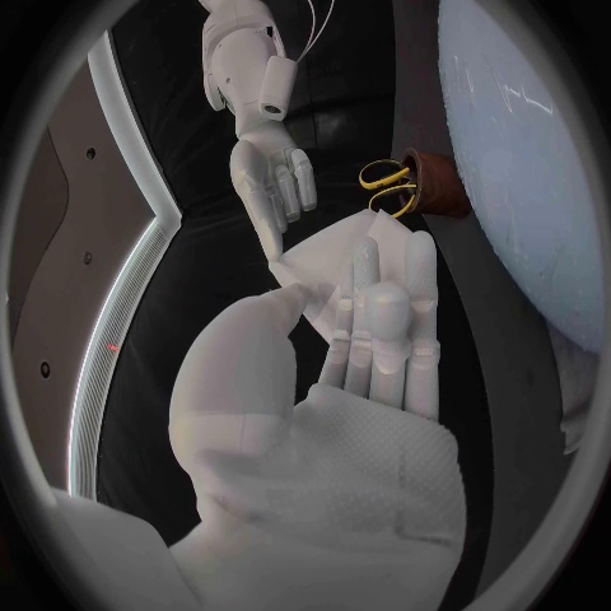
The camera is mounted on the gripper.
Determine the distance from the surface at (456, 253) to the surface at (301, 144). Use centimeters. 103.1
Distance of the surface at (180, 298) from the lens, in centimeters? 82.0
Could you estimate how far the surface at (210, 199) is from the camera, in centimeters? 113.2
